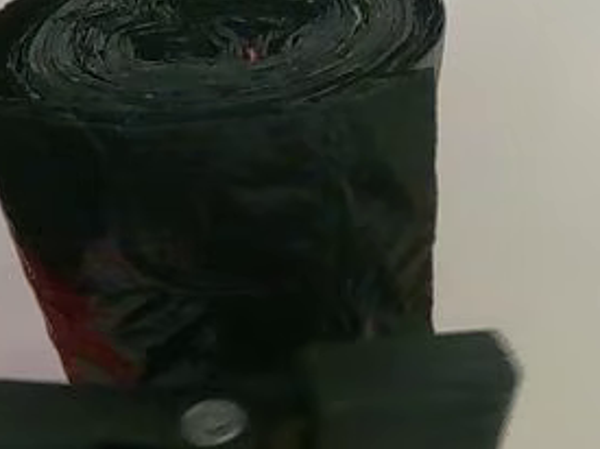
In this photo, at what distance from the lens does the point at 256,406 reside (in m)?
0.07

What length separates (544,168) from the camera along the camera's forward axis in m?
0.23

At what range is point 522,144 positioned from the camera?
0.23 metres

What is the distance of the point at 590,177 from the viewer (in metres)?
0.23

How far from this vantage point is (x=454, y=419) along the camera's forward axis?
0.08 m

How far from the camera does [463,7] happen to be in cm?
22.5

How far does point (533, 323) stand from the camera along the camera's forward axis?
25.2 centimetres

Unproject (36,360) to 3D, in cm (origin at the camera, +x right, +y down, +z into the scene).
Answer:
(-11.1, 5.8, 35.4)

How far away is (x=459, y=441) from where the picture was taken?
0.08 meters

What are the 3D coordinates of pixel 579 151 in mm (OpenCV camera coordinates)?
(71, -19, 228)

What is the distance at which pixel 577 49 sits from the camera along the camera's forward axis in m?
0.22

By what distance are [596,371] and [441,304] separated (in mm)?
46

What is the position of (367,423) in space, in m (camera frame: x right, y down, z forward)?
(0.006, 0.017, 0.075)
